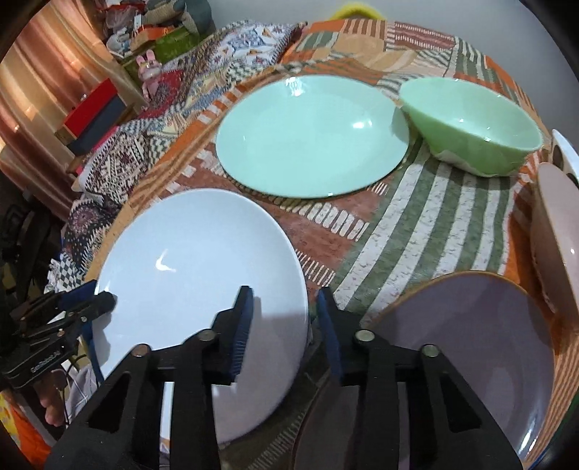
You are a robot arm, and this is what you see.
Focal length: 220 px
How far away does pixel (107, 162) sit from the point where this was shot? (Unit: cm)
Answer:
45.2 cm
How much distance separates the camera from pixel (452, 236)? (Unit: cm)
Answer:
11.3 cm
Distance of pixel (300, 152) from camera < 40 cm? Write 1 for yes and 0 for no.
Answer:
1
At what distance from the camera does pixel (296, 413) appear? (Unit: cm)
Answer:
9.5 cm
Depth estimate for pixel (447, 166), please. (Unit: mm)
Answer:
139 mm
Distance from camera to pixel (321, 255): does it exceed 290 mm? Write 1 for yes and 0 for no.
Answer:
0
